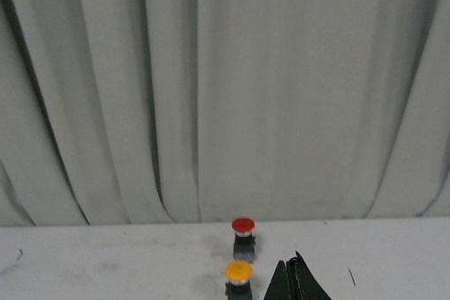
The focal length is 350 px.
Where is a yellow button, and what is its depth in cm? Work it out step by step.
Pixel: (238, 271)
Endpoints: (226, 272), (251, 272)
Span in the image = 251 - 226 = 25 px
True span ≈ 3.5 cm
Depth = focal length · true span / span in the image = 350 · 3.5 / 25 = 49.0 cm
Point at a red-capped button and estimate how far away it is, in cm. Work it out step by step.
Pixel: (243, 224)
Endpoints: (232, 225), (254, 225)
Span in the image = 254 - 232 = 22 px
True span ≈ 3.6 cm
Depth = focal length · true span / span in the image = 350 · 3.6 / 22 = 57.3 cm
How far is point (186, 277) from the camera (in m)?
0.572
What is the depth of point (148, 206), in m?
0.668
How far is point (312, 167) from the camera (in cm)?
62.0
